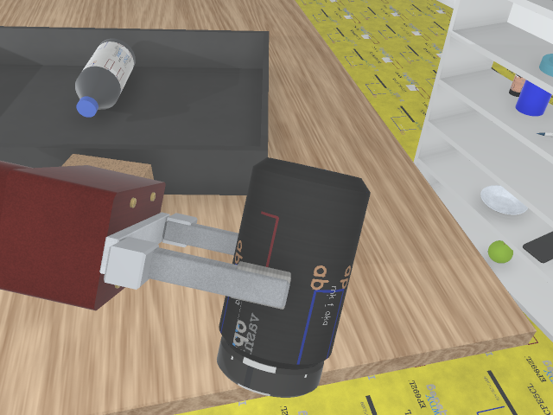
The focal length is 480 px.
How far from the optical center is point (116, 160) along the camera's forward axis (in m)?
0.591

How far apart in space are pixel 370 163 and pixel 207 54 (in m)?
0.417

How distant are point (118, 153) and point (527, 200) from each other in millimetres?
1167

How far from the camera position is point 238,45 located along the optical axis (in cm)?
91.7

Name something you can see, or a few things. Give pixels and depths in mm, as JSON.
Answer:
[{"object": "bottle", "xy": [104, 77], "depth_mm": 773}]

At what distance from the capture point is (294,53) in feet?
3.333

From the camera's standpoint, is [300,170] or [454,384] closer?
[300,170]

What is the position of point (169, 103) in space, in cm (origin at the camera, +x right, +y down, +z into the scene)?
(-18.8, -18.4, 83.8)

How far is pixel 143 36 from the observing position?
90.4cm

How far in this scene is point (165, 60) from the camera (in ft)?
3.071

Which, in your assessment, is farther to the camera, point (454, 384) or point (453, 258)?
point (454, 384)

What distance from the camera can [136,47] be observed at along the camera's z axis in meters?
0.918

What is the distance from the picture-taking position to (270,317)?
0.225m

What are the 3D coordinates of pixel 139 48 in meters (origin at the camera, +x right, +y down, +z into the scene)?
(-0.265, -0.307, 0.920)

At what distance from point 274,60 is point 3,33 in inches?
20.48

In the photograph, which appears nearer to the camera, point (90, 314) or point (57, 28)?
point (90, 314)

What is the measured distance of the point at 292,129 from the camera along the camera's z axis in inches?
31.04

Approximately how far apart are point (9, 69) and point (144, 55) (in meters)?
0.261
